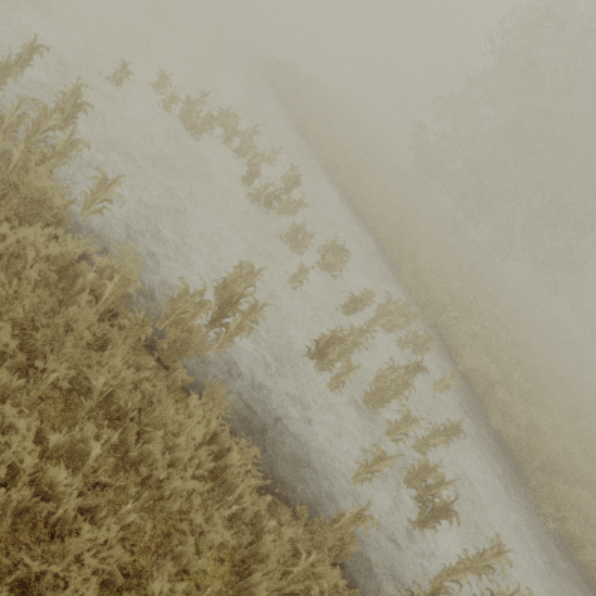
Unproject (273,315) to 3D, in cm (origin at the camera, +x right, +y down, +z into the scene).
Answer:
(-46, 25, 841)

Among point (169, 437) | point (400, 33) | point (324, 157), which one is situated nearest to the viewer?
point (169, 437)

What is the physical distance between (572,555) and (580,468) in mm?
3580

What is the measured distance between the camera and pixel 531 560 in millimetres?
9416

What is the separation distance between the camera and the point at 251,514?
4.69 meters

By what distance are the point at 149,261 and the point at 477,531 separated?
23.0 feet

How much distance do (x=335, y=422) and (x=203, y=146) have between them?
7.27m

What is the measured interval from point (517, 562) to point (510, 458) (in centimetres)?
318

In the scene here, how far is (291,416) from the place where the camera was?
6816 millimetres

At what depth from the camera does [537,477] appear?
11.9 m

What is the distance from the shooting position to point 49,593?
304 centimetres

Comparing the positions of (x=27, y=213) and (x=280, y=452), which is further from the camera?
(x=280, y=452)

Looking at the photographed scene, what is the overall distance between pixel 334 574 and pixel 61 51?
33.0 ft

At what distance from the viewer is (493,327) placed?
18312mm

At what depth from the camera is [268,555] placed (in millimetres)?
4677

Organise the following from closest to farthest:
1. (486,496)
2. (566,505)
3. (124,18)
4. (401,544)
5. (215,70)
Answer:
1. (401,544)
2. (486,496)
3. (566,505)
4. (124,18)
5. (215,70)

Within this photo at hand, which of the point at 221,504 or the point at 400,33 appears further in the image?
the point at 400,33

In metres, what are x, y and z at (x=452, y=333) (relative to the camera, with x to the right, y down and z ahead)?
(4.35, 0.89, 14.20)

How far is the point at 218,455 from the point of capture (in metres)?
5.25

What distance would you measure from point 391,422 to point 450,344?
674 cm

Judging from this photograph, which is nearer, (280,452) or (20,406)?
(20,406)

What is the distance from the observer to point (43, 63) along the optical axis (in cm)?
803
